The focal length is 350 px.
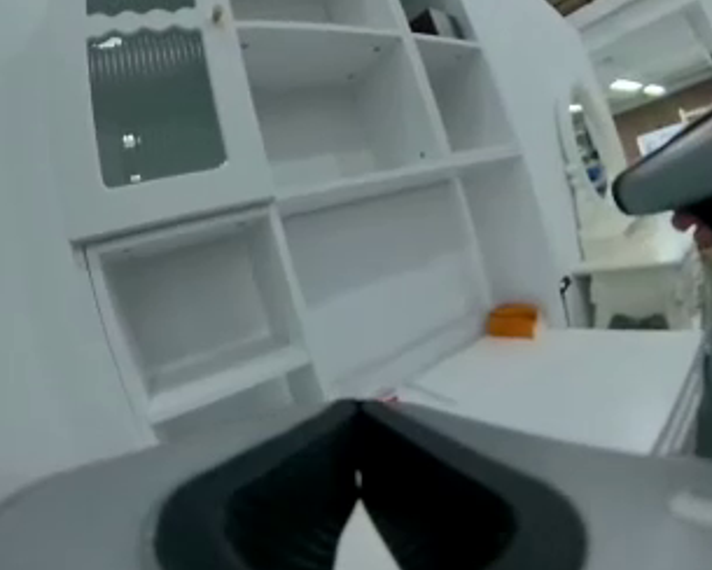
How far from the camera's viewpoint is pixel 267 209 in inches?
21.01

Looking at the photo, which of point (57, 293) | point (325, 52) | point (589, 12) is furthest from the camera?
point (589, 12)

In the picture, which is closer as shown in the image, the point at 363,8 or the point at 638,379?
the point at 638,379

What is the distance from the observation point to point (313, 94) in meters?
0.826

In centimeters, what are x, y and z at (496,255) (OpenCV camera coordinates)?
(43.4, -8.4, 105.4)

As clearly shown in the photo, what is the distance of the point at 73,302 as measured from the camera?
0.567 m

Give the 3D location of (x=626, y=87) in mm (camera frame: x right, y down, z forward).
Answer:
(4429, -3001, 4346)

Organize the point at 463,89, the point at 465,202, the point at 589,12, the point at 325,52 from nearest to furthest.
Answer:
the point at 325,52 < the point at 463,89 < the point at 465,202 < the point at 589,12

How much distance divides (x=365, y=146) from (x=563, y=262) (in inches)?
39.55

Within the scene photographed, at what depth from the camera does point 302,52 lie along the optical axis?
63.8 centimetres

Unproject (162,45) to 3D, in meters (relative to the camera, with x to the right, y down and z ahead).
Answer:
(-0.303, -0.367, 0.424)

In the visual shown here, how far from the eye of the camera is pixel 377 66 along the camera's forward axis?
2.516 ft

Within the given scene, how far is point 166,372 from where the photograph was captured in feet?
2.186

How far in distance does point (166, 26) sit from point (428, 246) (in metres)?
0.837

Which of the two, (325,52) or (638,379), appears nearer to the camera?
(638,379)

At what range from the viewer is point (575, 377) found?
696 millimetres

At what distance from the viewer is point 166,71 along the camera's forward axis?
0.433 meters

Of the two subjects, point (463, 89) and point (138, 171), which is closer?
point (138, 171)

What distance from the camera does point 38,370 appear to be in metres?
0.534

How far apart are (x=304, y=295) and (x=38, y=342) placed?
0.575 meters

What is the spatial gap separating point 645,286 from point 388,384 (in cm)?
109.6

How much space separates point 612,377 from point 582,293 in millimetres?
888

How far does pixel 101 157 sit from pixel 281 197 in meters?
0.276
